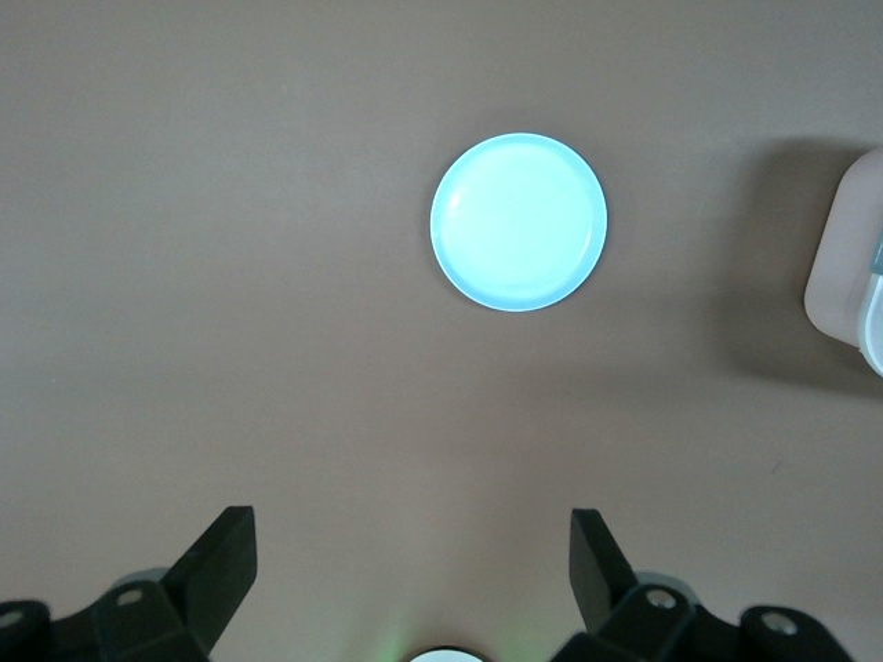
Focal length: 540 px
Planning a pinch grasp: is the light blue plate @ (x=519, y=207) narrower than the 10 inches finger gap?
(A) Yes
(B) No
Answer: (A) Yes
